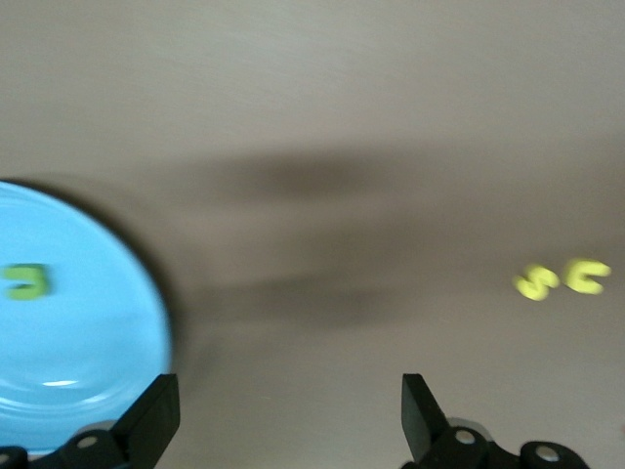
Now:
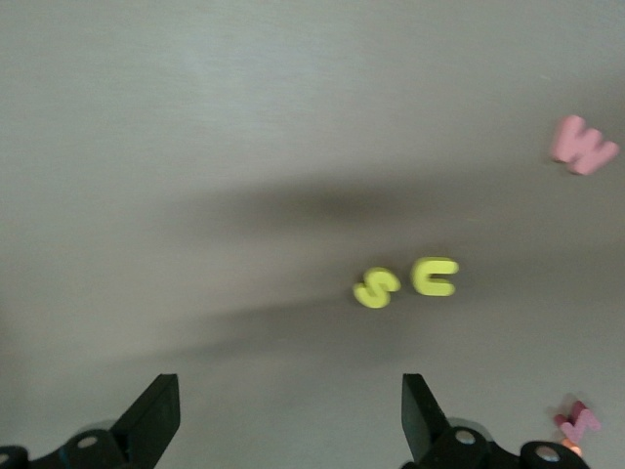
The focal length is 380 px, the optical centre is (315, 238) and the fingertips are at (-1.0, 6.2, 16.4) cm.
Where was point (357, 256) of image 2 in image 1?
[518, 252]
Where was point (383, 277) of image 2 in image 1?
[543, 273]
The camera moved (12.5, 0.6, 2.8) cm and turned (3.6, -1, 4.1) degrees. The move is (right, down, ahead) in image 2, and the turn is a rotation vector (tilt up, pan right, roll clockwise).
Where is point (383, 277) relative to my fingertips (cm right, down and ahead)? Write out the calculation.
Same point in image 1: (543, 273)
Lens distortion: small
Corrected for the turn = (543, 273) rotated by (-3.6, 1, -4.1) degrees = (556, 281)
Disparity in x = 556 − 383 = 173 px
Pixels from centre = 556 − 315 = 241 px
Depth = (focal length × move right − pixels from centre × move ahead) ÷ disparity = (380 × 12.5 − 241 × 2.8) ÷ 173 = (4750 − 674.8) ÷ 173 = 4075.2 ÷ 173 = 23.6 cm
Right of the camera = (x − centre x) × depth ÷ focal length = (383 − 315) × 23.6 ÷ 380 = 4.2 cm
Down from the camera = (y − centre y) × depth ÷ focal length = (277 − 238) × 23.6 ÷ 380 = 2.4 cm
Offset = (right, down, depth) − fingertips = (4.2, 2.4, 23.6) − (-1.0, 6.2, 16.4) = (5.2, -3.8, 7.2) cm
If I closed now, would that point be between the fingertips? no
